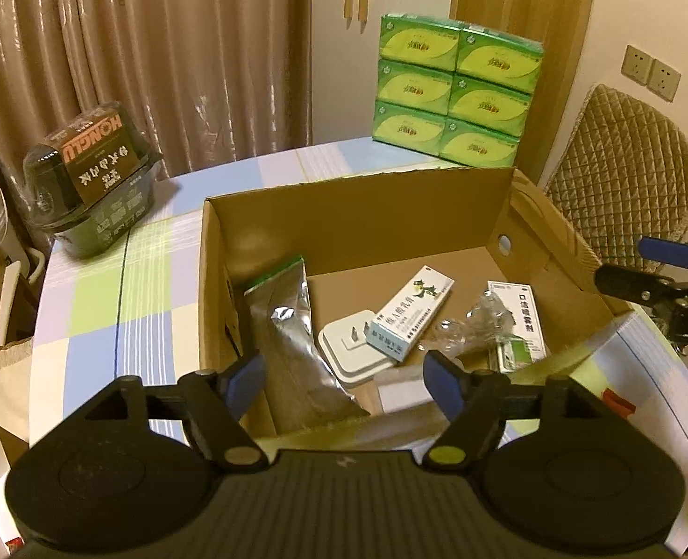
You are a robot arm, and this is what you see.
Does the camera see the spot at pixel column 88, row 241 from a shorter distance than the spot at pixel column 60, row 144? (Y/N)
N
Determine the distance from the spot at pixel column 553, row 345 to the spot at pixel column 535, row 300.
5.6cm
Which one is farther, camera-wise: the spot at pixel column 535, row 300 or the spot at pixel column 212, row 345?
The spot at pixel column 535, row 300
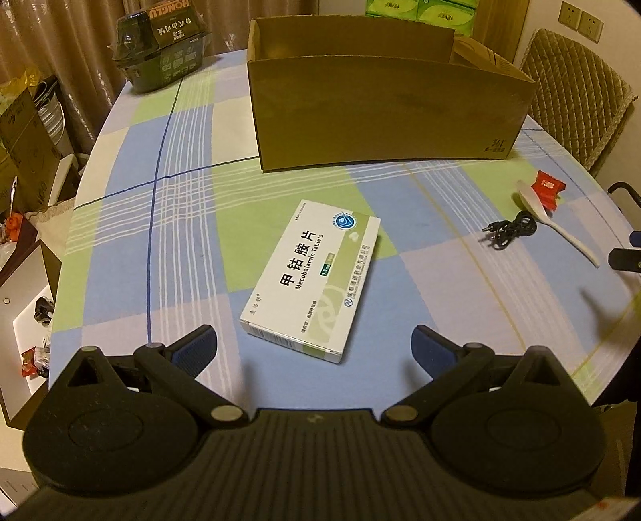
Does the camera see the spot at pixel column 193, row 65 from a shorter distance than the spot at pixel column 375, row 22? (Y/N)
N
Determine the distance from the spot at pixel column 83, row 273 to the spot at pixel column 230, row 369.
18.6cm
Which one is farther, camera-wise: the spot at pixel column 230, row 369 or the spot at pixel column 485, row 137?
The spot at pixel column 485, row 137
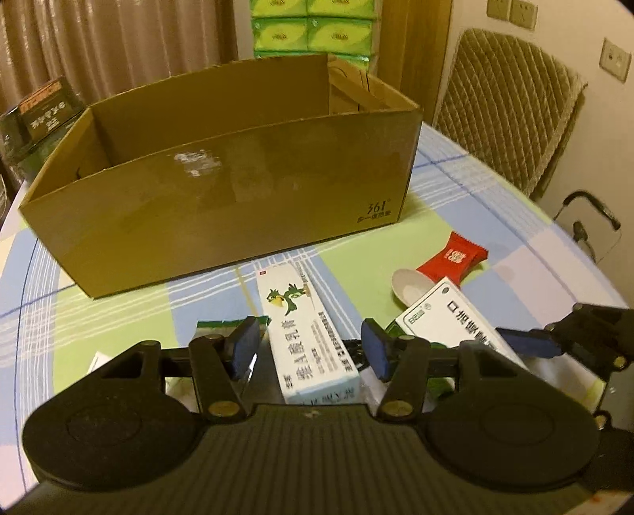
Does the camera see the spot at pixel column 351, row 16 from a shorter distance than the spot at pixel column 135, row 300? (Y/N)
N
Determine the distance from the spot at pixel column 439, row 199 to the spot at pixel column 116, row 321.
36.4cm
Which one is farther, camera-wise: the spot at pixel column 285, row 151 or the spot at pixel column 319, row 233?
The spot at pixel column 319, row 233
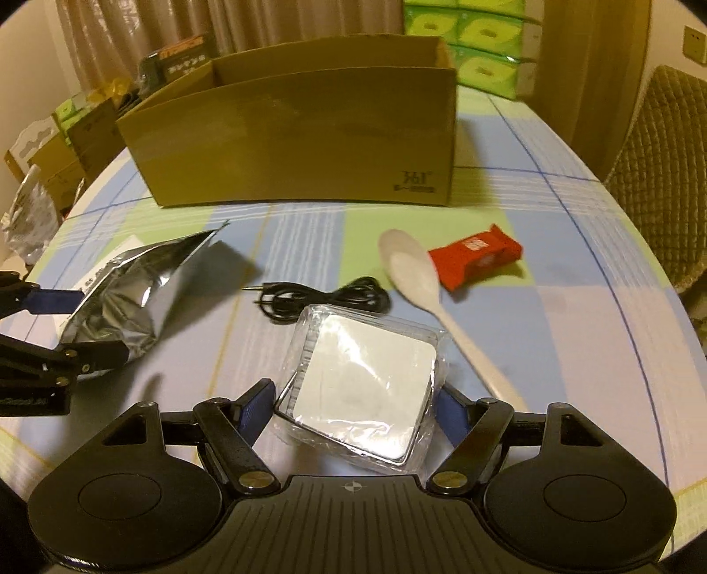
Does the camera see the spot at pixel column 570, row 80 from a shorter distance than the spot at pixel column 341, row 124? (Y/N)
N
Determine the distance from the spot at pixel column 341, row 124 to the spot at pixel column 512, row 341.
19.9cm
Which one is farther, camera-wise: the spot at pixel column 136, row 87 or the spot at pixel column 512, row 341?
The spot at pixel column 136, row 87
